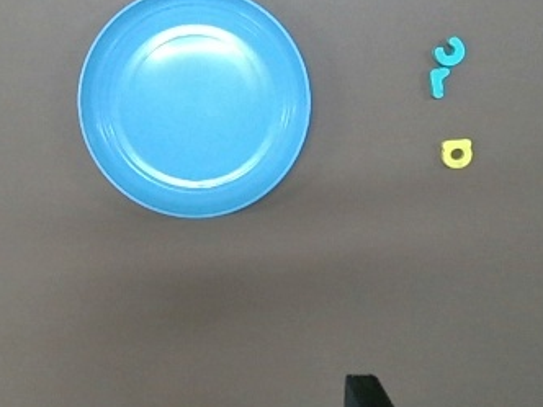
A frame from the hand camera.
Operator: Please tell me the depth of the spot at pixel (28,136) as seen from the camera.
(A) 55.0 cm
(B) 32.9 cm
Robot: (A)
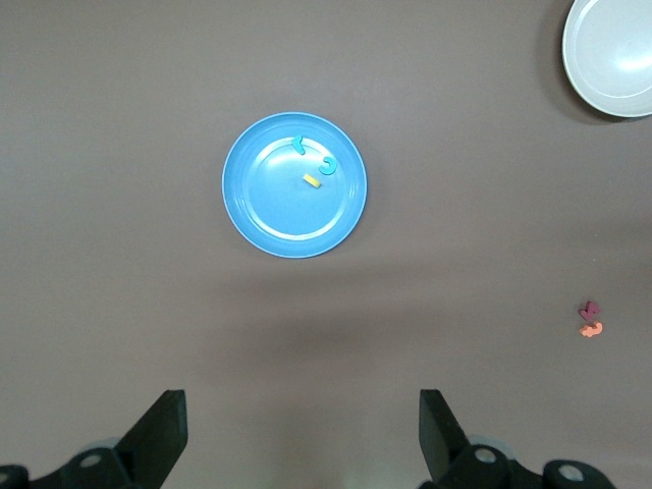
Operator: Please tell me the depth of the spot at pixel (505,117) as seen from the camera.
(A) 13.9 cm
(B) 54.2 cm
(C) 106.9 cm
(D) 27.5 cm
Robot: (B)
